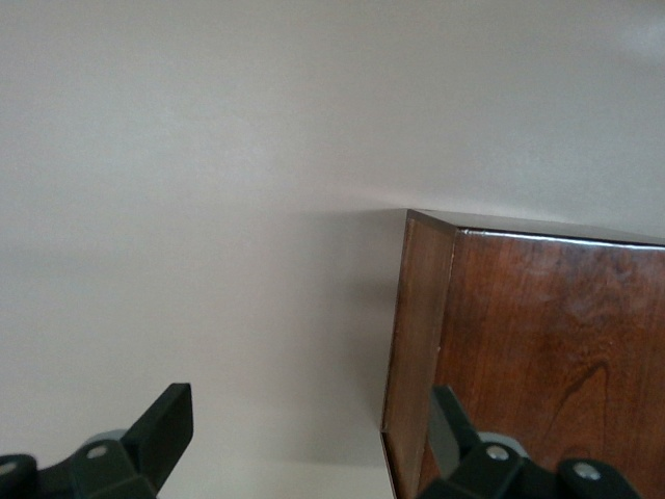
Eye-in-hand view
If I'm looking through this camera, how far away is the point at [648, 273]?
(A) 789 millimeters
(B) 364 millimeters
(B)
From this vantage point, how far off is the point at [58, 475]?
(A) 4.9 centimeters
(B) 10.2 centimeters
(B)
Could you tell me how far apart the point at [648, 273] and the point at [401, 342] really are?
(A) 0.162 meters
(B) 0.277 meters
(B)
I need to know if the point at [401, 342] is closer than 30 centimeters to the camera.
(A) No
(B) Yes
(A)
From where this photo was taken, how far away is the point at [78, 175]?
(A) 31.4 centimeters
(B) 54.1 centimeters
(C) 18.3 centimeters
(B)
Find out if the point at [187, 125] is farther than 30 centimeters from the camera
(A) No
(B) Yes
(B)
